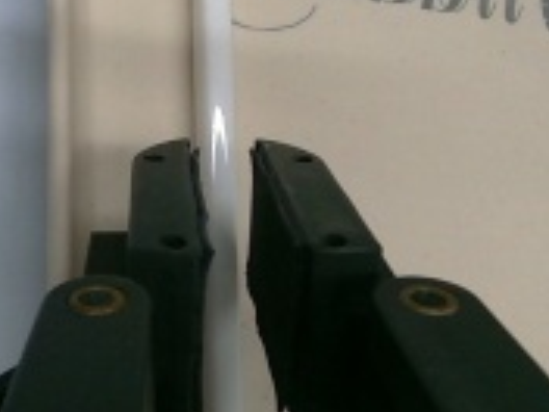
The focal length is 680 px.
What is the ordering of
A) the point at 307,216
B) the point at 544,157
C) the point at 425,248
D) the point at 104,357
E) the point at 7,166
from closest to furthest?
the point at 104,357 → the point at 307,216 → the point at 7,166 → the point at 425,248 → the point at 544,157

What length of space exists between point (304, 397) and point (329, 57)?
76 mm

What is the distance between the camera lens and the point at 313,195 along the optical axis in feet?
0.290

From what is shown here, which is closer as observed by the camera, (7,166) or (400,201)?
(7,166)

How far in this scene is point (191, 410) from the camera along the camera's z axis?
3.10 inches

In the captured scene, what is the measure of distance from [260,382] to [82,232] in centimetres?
3.6

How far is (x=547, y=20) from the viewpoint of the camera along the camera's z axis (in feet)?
0.559

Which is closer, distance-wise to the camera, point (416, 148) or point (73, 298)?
point (73, 298)

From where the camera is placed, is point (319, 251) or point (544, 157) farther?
point (544, 157)

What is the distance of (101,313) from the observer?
2.71 inches

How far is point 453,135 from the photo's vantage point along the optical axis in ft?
0.478

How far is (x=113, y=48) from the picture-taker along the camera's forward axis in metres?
0.119

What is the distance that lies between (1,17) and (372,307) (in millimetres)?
85

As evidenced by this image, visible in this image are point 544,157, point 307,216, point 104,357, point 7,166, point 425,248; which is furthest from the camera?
point 544,157

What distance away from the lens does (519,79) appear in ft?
0.524

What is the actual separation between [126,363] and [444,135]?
3.92 inches

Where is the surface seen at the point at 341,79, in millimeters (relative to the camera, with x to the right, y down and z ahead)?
(13, -25, 136)

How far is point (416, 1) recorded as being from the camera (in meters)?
0.152

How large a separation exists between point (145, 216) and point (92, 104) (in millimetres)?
40

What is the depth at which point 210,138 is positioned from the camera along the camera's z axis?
0.106 m

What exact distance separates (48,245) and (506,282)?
0.293 ft

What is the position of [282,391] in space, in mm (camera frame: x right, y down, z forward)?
(1, 23, 85)

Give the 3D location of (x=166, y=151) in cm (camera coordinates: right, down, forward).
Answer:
(-1.7, -0.8, 10.3)
